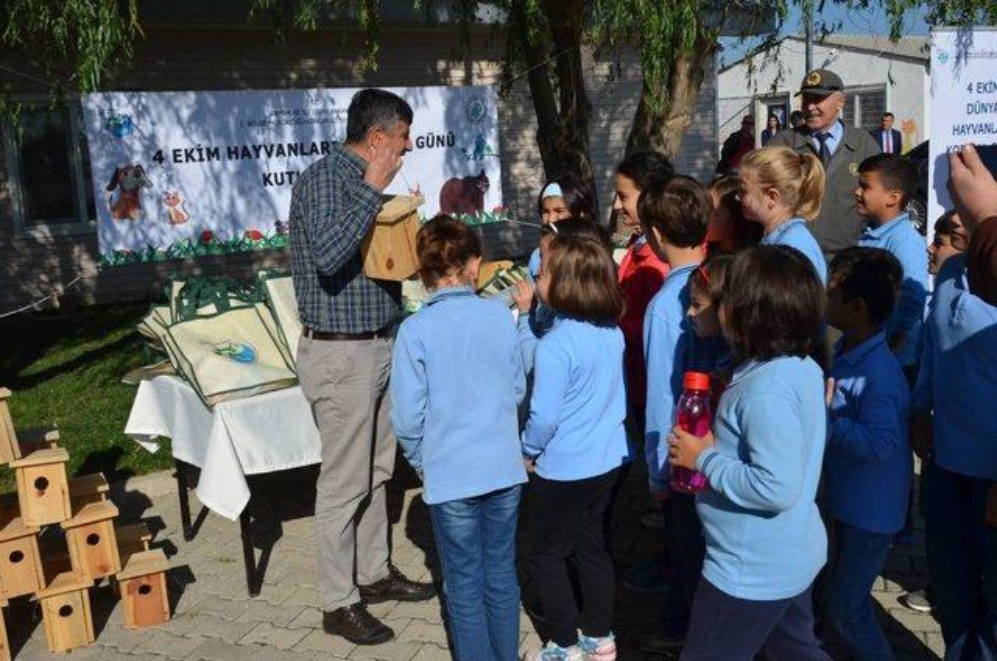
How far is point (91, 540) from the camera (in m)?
4.172
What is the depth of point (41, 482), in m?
4.051
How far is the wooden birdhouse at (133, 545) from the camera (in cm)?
451.6
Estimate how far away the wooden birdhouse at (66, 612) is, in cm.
406.6
